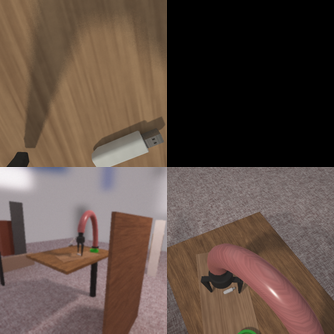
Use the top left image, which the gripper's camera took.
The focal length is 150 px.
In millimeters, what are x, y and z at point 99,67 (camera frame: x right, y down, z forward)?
(10, -10, 94)

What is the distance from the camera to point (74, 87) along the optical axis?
10.0 cm

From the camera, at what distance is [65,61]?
94mm

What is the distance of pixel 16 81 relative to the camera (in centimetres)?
10.0

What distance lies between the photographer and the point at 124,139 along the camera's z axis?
0.353 feet

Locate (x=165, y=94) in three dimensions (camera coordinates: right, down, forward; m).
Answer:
(0.054, 0.007, 0.099)

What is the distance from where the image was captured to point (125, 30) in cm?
8.6

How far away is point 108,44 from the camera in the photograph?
0.089 meters

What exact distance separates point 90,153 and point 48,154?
0.109 feet

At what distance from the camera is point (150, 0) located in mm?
80

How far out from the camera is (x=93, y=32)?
8.7cm

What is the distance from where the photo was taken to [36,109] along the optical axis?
0.350 ft

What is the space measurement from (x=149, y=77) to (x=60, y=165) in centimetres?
9.7

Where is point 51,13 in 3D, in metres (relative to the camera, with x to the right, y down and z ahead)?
(-0.017, -0.038, 0.084)

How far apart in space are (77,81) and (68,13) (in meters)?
0.040
